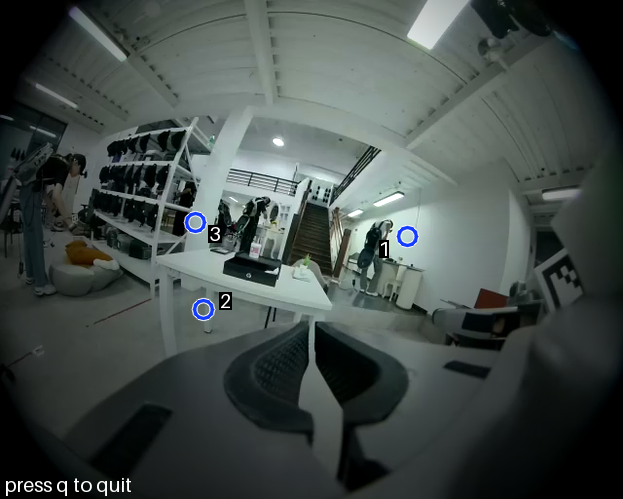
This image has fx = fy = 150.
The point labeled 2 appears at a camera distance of 1.34 m.
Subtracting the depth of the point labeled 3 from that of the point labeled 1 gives 1.60 m.
